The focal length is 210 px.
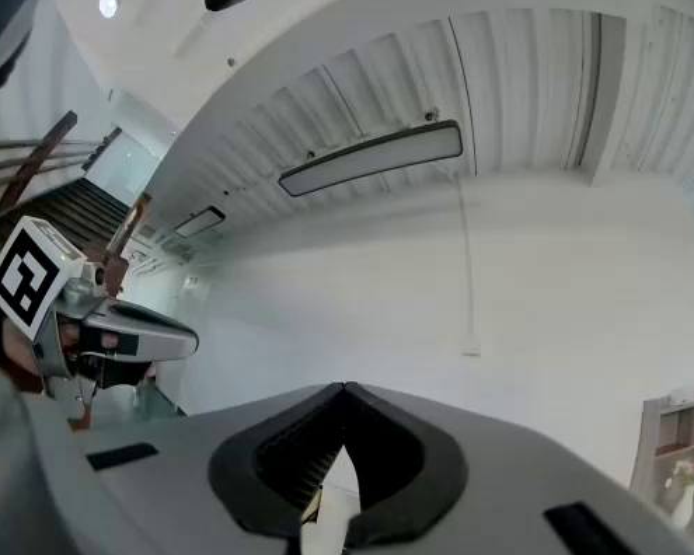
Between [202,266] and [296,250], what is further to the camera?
[202,266]

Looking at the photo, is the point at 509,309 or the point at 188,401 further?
the point at 188,401

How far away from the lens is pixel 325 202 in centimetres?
184.1

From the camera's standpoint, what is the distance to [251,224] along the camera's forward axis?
2358mm

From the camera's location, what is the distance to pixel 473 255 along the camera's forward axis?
1049 mm

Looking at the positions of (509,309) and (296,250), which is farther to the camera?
(296,250)

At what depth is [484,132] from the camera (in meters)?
0.961

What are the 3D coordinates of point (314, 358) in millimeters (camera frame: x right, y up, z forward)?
(-205, -508, 1272)

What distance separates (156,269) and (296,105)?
15.197 ft

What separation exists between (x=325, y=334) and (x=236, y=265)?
1.502 metres

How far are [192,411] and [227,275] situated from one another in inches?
59.65

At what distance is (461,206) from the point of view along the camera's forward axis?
119.5 centimetres

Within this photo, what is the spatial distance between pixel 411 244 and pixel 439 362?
70.4cm

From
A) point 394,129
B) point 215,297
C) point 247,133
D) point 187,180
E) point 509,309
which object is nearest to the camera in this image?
point 509,309

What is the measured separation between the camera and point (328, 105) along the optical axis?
1.045 metres

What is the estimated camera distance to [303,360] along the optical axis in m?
1.301

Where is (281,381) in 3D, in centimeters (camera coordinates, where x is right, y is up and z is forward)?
(-45.3, -71.1, 131.8)

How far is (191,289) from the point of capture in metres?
2.609

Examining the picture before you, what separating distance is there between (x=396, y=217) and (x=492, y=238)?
2.083ft

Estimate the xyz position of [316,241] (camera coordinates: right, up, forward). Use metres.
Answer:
(-0.251, 0.293, 1.704)

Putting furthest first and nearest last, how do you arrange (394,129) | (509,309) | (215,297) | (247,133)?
(215,297) > (247,133) > (394,129) > (509,309)

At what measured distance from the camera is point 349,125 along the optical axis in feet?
3.756

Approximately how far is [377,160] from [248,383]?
173.8 centimetres
